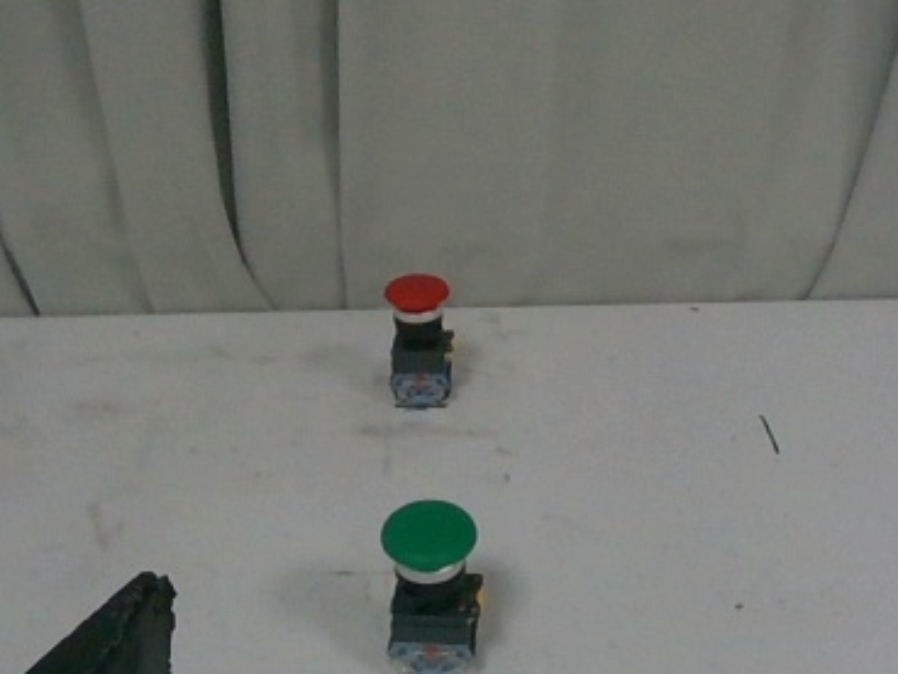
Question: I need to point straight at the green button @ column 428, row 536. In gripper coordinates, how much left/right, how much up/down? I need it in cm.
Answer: left: 1.8 / down: 17.9

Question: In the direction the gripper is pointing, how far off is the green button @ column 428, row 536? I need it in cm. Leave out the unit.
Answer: 21.7

